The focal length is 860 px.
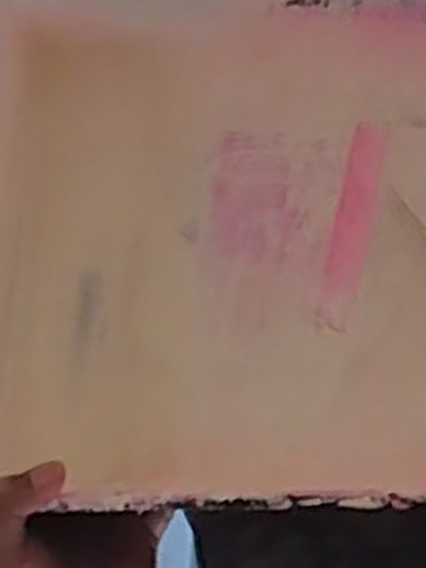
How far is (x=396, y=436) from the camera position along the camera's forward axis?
0.440m

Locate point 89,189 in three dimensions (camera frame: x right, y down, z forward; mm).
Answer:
(-76, -59, 537)

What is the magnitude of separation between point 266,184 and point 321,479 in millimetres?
162

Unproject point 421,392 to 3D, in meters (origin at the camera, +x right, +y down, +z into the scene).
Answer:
(0.106, 0.055, 0.441)

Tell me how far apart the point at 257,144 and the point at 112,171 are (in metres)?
0.097

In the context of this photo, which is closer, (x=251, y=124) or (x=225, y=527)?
(x=225, y=527)

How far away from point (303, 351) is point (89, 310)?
13.4 cm

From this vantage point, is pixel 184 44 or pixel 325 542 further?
pixel 184 44

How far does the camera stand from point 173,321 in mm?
495

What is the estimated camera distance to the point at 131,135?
1.751 ft

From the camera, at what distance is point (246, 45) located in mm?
506

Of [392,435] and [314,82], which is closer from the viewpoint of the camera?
[392,435]

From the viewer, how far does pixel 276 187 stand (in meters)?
0.489

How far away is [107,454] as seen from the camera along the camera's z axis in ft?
1.583

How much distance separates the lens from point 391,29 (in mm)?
484

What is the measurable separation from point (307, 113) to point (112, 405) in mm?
199

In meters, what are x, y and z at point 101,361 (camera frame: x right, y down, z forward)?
(-0.063, 0.043, 0.508)

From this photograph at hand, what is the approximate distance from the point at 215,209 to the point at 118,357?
0.327ft

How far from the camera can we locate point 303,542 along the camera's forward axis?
1.402ft

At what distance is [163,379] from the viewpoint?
19.18 inches

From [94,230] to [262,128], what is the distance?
12.0 centimetres
